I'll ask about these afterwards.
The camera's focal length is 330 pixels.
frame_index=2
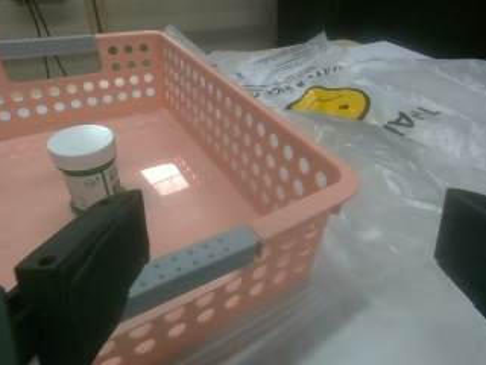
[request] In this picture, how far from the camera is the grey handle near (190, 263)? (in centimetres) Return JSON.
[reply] {"answer_cm": 11.5}
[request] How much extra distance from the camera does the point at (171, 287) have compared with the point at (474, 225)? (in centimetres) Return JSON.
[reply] {"answer_cm": 3.7}
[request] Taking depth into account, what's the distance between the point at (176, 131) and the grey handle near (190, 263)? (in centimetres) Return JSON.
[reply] {"answer_cm": 24.4}
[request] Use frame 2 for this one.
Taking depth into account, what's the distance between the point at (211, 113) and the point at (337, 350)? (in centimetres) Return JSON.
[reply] {"answer_cm": 19.5}
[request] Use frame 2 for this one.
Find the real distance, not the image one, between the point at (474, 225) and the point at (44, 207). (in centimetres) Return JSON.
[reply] {"answer_cm": 26.8}
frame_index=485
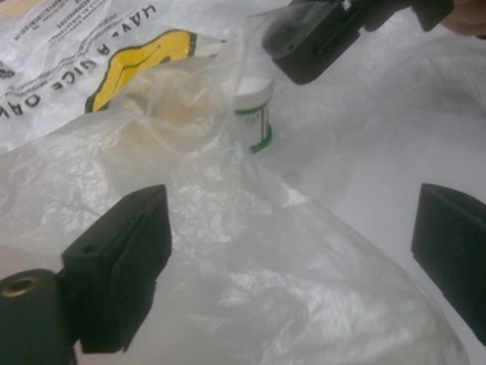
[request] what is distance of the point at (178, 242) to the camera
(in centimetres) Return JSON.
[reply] {"answer_cm": 19.7}
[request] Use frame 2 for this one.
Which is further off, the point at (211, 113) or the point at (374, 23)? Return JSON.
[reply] {"answer": "point at (374, 23)"}
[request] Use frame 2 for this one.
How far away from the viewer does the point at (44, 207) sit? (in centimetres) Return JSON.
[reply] {"answer_cm": 25.1}
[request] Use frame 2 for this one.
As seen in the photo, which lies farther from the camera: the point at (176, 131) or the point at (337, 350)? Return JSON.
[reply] {"answer": "point at (176, 131)"}
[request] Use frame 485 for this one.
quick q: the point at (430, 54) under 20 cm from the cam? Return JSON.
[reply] {"answer": false}
